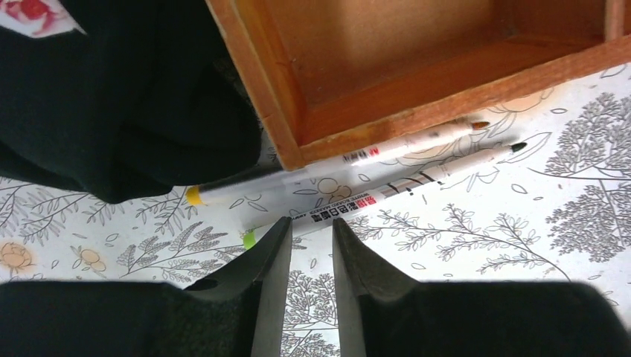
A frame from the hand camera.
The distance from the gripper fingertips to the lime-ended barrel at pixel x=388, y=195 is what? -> 1.5 in
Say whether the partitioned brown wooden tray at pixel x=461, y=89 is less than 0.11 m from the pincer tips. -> Yep
